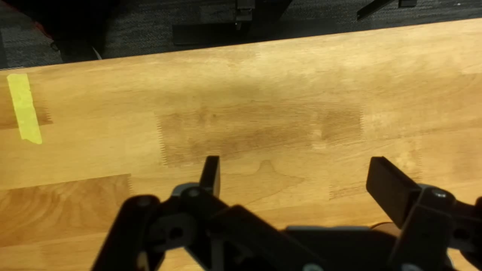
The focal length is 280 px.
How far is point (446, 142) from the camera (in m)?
0.38
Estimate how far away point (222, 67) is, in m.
0.36
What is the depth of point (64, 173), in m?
0.36
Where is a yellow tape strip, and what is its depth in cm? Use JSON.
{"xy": [24, 109], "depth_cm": 35.0}
